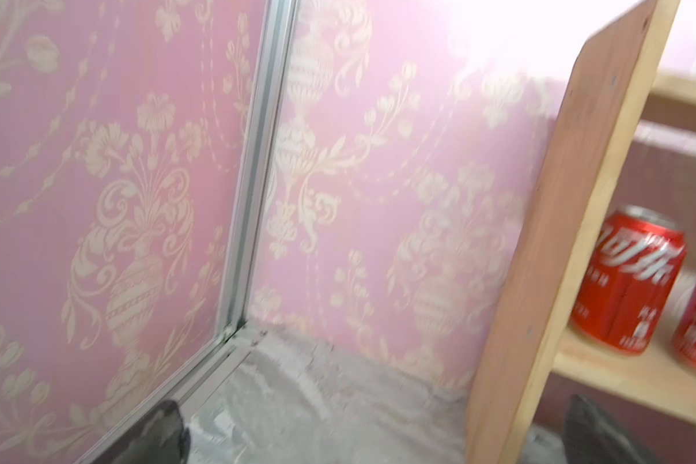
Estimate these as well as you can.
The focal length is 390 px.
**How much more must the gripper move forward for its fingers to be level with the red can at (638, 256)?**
20.2 cm

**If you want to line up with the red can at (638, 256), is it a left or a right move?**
Right

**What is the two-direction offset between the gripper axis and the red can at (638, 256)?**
Right by 21.8 cm, down by 10.0 cm

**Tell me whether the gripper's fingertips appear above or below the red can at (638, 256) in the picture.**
Below

